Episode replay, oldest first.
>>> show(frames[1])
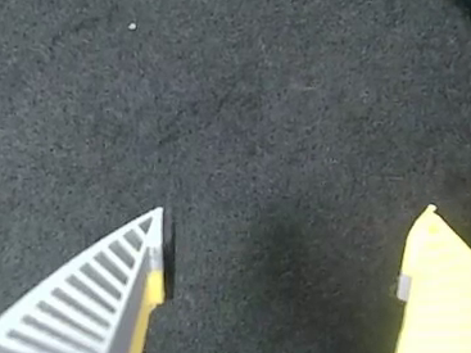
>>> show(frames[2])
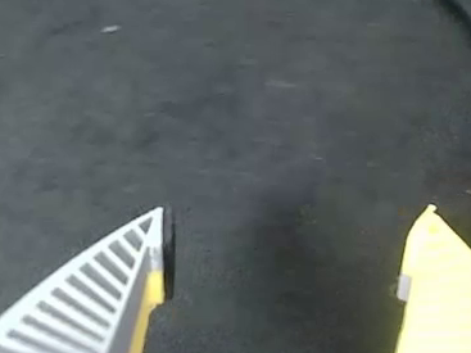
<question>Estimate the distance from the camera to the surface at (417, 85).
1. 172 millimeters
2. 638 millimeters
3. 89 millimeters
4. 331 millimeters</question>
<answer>1</answer>
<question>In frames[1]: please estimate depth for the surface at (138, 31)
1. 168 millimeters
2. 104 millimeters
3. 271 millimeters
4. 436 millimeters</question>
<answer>1</answer>
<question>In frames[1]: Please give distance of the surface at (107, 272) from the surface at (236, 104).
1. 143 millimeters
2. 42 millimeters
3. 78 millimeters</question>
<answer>3</answer>
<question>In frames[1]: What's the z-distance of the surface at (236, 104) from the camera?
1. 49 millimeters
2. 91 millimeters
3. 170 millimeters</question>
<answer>3</answer>
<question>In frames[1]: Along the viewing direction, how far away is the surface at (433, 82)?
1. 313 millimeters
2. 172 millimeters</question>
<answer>2</answer>
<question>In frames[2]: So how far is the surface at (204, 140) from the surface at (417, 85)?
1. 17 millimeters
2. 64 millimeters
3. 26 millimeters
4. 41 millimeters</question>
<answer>2</answer>
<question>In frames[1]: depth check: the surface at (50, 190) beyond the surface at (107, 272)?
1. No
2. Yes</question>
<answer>2</answer>
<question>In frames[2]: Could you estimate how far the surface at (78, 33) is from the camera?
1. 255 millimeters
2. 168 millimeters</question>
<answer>2</answer>
